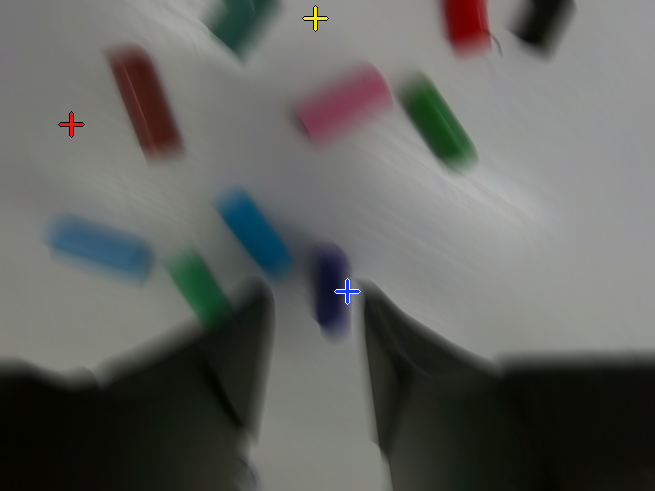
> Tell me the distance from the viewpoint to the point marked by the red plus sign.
12.9cm
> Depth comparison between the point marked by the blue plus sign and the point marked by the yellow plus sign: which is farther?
the point marked by the blue plus sign
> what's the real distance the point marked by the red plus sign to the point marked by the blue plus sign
11.4cm
